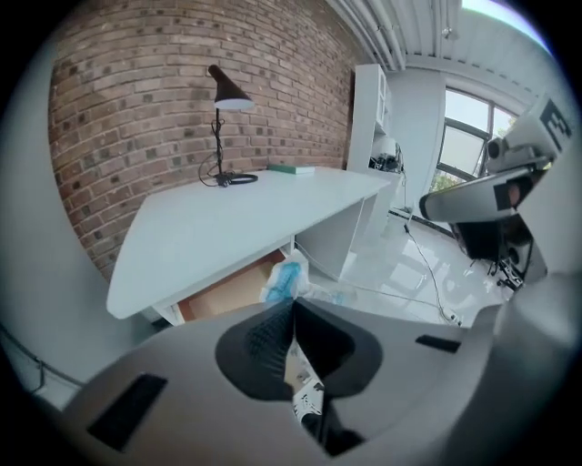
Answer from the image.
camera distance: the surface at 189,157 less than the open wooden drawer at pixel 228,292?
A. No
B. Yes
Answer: A.
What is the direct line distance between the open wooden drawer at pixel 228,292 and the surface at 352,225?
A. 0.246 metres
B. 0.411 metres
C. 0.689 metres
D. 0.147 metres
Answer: C.
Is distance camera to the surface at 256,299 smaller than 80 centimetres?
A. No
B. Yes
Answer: B.
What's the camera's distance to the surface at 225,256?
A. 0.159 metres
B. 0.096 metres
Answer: A.
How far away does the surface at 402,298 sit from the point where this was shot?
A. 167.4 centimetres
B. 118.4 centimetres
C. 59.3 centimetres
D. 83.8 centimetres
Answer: D.
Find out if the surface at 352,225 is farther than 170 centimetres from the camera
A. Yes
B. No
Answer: B.
